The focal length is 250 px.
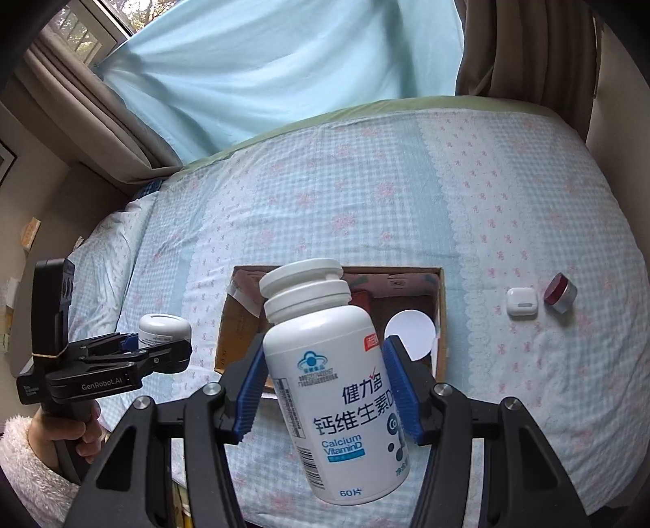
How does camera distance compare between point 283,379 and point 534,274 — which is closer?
point 283,379

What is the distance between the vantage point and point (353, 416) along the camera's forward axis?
69mm

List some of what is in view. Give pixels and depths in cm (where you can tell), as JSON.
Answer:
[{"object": "tilted vitamin bottle", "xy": [331, 390], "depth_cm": 7.1}, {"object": "earbud case", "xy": [522, 305], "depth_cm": 29.0}, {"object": "red-lidded pot", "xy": [561, 293]}]

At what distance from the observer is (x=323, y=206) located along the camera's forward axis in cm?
49.6

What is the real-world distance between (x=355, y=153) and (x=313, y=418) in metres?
0.56

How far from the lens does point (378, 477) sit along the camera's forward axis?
64 millimetres

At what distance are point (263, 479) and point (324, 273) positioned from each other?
1.457 ft

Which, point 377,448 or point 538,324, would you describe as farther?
point 538,324

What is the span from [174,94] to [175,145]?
32.7cm

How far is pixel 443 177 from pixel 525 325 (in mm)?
314

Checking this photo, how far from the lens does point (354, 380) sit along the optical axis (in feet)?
0.24

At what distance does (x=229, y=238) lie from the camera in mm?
563

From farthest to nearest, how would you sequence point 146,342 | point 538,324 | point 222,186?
point 222,186
point 538,324
point 146,342

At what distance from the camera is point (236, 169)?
2.167 feet

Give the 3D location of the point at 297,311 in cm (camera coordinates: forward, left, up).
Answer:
(8.9, 1.0, -1.2)

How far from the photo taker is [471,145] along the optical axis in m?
0.42

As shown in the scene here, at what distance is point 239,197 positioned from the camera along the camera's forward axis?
1.991 feet

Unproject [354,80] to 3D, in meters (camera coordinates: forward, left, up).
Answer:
(0.674, -0.100, 0.706)
